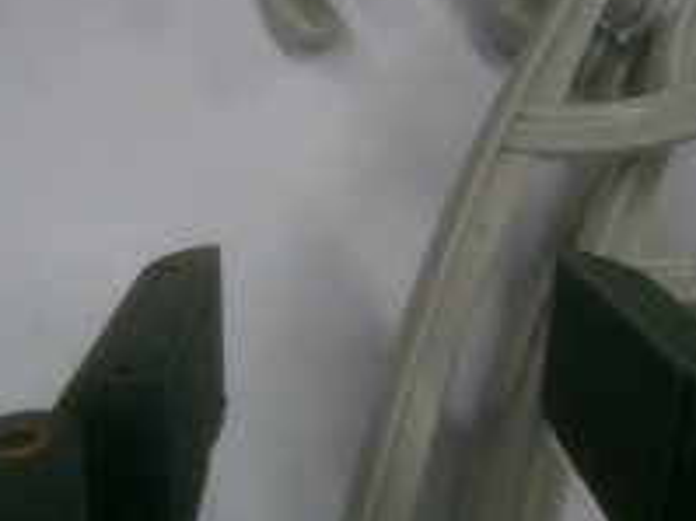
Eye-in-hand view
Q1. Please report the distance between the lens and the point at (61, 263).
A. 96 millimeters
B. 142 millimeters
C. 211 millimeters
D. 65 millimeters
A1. B

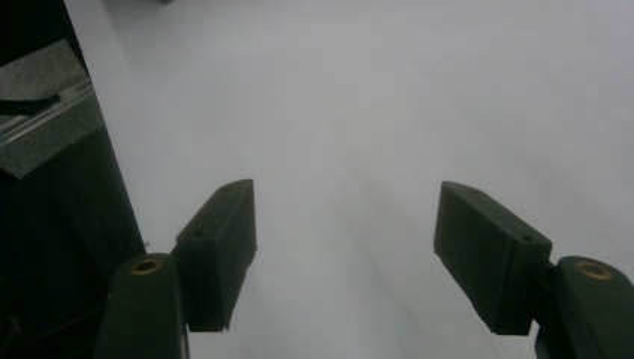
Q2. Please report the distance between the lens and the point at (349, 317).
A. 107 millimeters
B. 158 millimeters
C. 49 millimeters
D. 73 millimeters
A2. B

